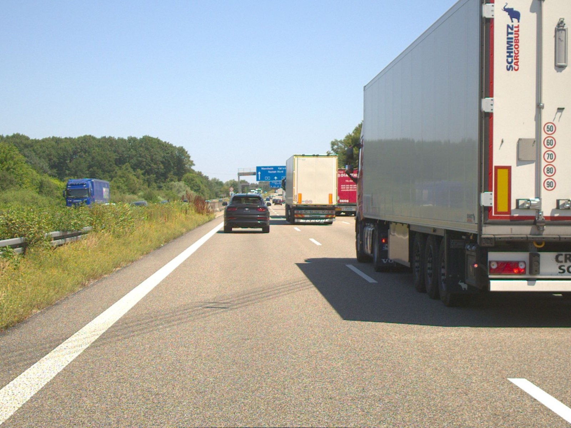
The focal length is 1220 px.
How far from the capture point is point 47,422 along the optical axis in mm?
8402

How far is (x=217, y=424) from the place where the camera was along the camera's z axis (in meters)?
8.22

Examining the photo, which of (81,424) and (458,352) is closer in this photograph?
(81,424)

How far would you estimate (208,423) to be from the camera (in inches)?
330

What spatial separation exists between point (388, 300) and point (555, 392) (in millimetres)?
8647

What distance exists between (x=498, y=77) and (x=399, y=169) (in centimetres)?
928

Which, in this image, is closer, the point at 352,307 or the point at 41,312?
the point at 41,312

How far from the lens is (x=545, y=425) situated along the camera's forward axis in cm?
836

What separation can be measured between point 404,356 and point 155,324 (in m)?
3.99

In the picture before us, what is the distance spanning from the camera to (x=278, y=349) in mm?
12592

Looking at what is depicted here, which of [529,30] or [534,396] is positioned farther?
[529,30]

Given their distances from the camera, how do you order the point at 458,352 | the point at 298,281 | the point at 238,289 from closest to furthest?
the point at 458,352 < the point at 238,289 < the point at 298,281

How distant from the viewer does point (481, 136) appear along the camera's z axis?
14.5m

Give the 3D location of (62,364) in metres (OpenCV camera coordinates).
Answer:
(-2.05, 1.38, 11.23)

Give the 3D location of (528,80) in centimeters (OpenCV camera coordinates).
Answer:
(257, -141, 1300)

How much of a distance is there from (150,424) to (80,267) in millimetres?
14226

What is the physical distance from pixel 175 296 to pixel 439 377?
8.90 metres

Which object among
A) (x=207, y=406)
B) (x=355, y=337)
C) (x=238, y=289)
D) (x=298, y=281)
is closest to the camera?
(x=207, y=406)

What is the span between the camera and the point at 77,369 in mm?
11003

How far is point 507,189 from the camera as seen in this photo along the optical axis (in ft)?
42.9

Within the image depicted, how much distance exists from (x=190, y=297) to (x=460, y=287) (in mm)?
4349

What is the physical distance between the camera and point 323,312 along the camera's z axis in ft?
54.7

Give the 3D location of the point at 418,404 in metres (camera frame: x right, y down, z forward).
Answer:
(1.00, 1.42, 9.22)
